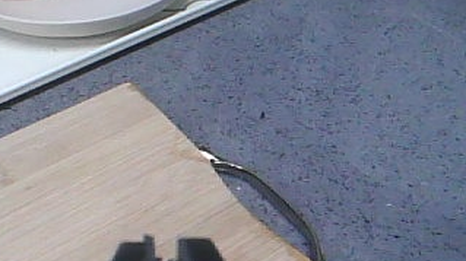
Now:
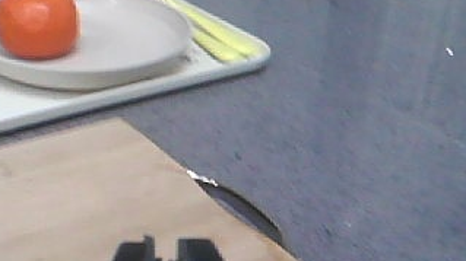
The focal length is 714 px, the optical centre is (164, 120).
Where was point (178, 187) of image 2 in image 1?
[198, 184]
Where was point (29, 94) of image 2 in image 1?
[24, 44]
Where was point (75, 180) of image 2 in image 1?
[80, 181]
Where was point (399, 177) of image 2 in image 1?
[447, 131]
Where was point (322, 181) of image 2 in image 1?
[358, 145]
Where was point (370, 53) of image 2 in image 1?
out of view
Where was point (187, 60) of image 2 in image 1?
out of view
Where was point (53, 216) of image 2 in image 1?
[59, 238]
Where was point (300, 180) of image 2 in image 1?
[333, 145]
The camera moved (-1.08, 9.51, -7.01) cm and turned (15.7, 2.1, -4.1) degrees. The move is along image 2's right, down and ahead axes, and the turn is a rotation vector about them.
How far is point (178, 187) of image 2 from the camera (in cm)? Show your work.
In image 1: (198, 184)
Lens distortion: small
Without the rotation = (198, 184) rotated by (-15.7, -2.1, 4.1) degrees = (161, 393)
Parallax in y = 393 - 187 = 206 px
Pixels from centre = 393 - 120 = 273 px
Depth = (focal length * move down - pixels from centre * move ahead) / parallax = (714 * 9.51 - 273 * (-7.01)) / 206 = (6790.14 - (-1913.73)) / 206 = 8703.87 / 206 = 42.3 cm
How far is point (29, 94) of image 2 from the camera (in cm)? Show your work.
In image 1: (24, 44)
Lens distortion: small
Without the rotation = (24, 44) rotated by (-15.7, -2.1, 4.1) degrees = (-6, 230)
Parallax in y = 230 - 94 = 136 px
Pixels from centre = 230 - 120 = 110 px
Depth = (focal length * move down - pixels from centre * move ahead) / parallax = (714 * 9.51 - 110 * (-7.01)) / 136 = (6790.14 - (-771.1)) / 136 = 7561.24 / 136 = 55.6 cm
